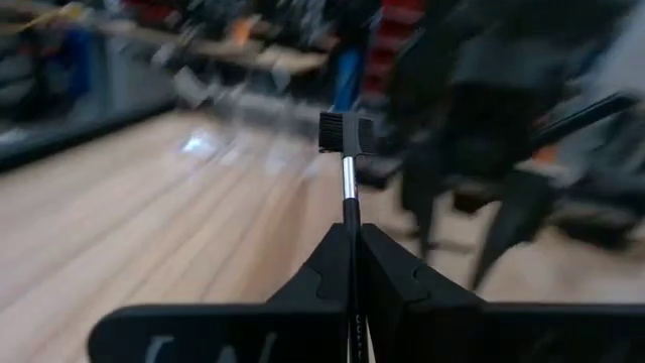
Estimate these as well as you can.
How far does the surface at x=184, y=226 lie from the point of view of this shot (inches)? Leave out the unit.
10.9
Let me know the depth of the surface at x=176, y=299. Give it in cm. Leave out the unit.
20.9
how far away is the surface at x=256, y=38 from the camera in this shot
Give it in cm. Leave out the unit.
209.9
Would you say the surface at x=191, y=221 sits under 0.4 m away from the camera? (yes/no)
yes
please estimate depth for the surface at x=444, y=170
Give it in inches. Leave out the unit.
8.0
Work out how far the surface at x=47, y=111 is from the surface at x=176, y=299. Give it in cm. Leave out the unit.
298.3
